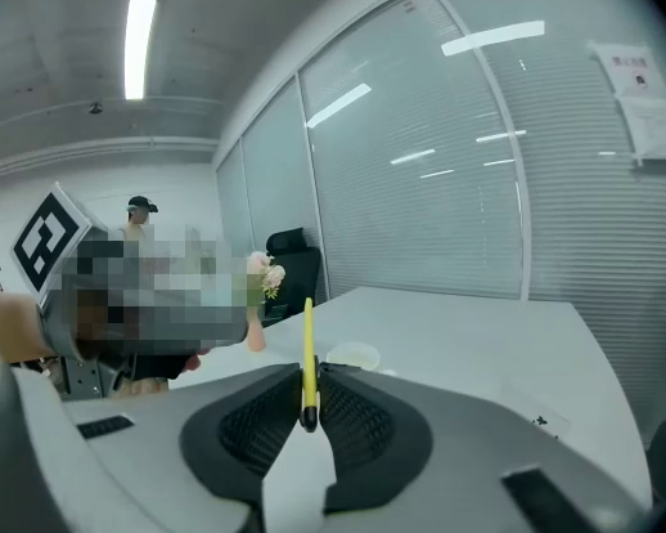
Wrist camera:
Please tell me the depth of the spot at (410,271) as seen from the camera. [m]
around 0.947 m
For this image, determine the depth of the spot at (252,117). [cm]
around 163.1 cm
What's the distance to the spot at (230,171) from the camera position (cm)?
around 228.1 cm
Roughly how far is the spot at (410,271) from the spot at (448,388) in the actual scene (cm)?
around 67.3 cm
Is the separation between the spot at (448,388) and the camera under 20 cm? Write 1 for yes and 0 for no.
0
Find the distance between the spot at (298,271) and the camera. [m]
around 1.377 m
